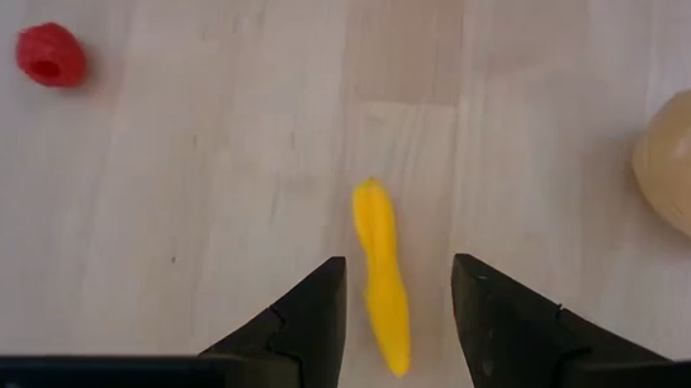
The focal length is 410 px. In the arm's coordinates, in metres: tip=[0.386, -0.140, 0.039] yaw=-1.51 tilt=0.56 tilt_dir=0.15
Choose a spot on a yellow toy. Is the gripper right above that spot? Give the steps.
Yellow toy: pixel (381, 277)
Going straight down, the gripper lands at: (388, 280)
Offset right in the picture ~ -0.003 m
Offset up in the picture ~ 0.001 m
Picture right, in the arm's axes = (cos(yaw), sin(yaw)) = (cos(-1.51), sin(-1.51)) = (0.061, -0.998)
Picture up, in the arm's axes = (-sin(yaw), cos(yaw)) = (0.998, 0.061)
Move = offset right * picture right + offset up * picture up = -0.003 * (0.061, -0.998) + 0.001 * (0.998, 0.061) = (0.001, 0.003) m
New position = tip + move = (0.386, -0.140) + (0.001, 0.003) = (0.387, -0.137) m
Distance to move = sqrt(0.001**2 + 0.003**2) = 0.003 m
Lined up (within 0.02 m)? 0.003 < 0.02, so yes
